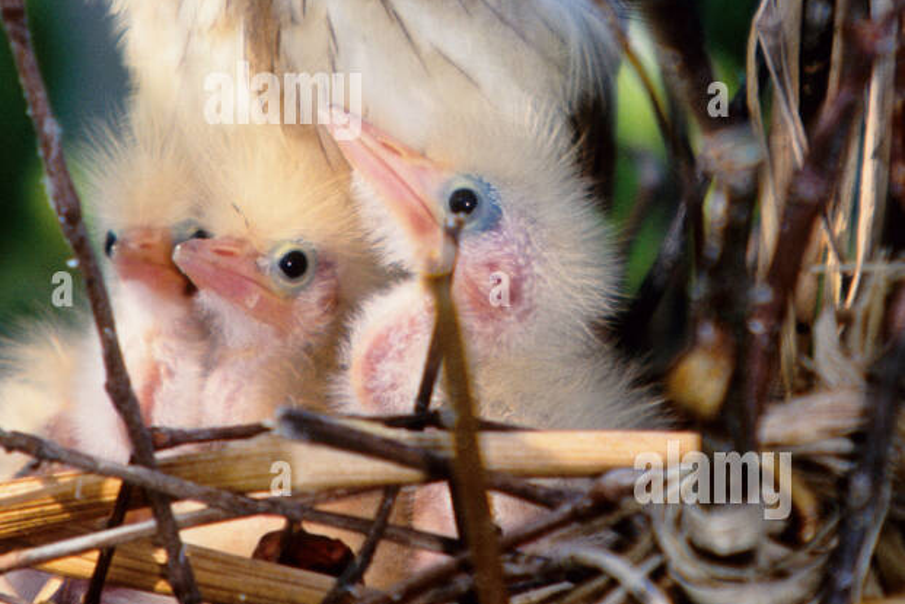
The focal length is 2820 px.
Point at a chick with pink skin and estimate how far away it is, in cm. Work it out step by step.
Location: (494, 292)
Opposite edges: (369, 126), (515, 514)
Size in pixels = sqrt((515 - 369)^2 + (514 - 126)^2) = 415 px
Physical size ≈ 6.4 cm
Distance from the camera = focal length * physical size / size in pixels = 2820 * 6.4 / 415 = 43.5 cm
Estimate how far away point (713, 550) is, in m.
0.342
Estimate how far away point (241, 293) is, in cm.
46.0
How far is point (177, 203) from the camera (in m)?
0.474
